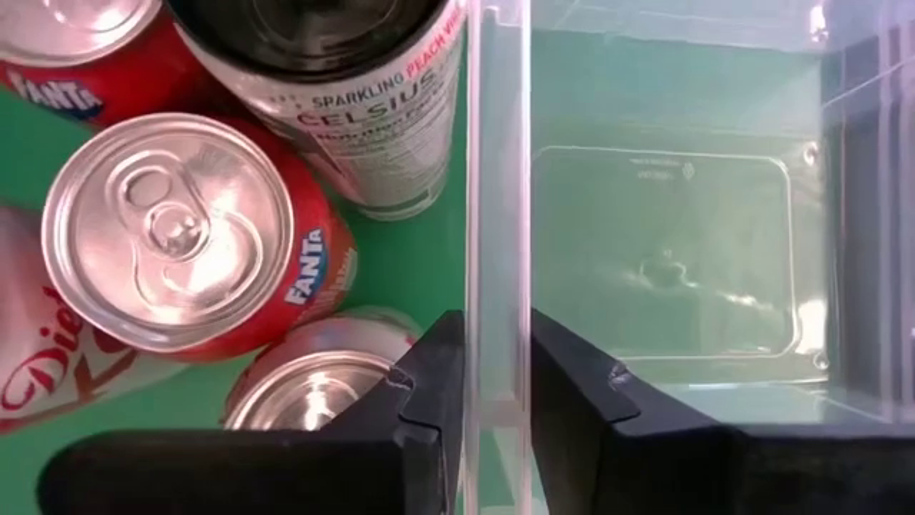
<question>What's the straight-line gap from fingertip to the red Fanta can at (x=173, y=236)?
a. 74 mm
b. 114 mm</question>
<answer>a</answer>
